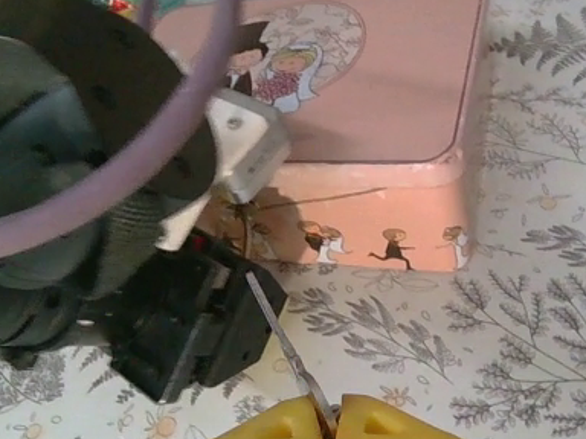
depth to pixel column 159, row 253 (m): 0.246
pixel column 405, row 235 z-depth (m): 0.315
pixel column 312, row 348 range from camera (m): 0.321
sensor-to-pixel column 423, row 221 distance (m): 0.304
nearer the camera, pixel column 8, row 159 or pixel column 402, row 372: pixel column 8, row 159
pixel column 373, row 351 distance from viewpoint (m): 0.309
